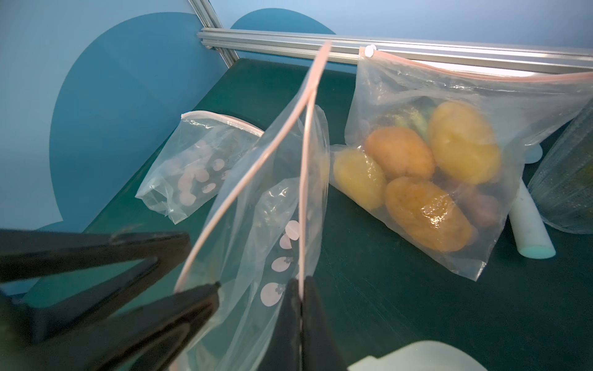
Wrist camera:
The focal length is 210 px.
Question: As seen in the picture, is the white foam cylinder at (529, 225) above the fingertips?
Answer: Yes.

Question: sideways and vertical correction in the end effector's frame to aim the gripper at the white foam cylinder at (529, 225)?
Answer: Go 24.0 centimeters right and 5.1 centimeters down.

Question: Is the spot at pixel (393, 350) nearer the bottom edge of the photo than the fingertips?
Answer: Yes.

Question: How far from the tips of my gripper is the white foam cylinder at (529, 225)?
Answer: Estimated at 26.9 centimeters.

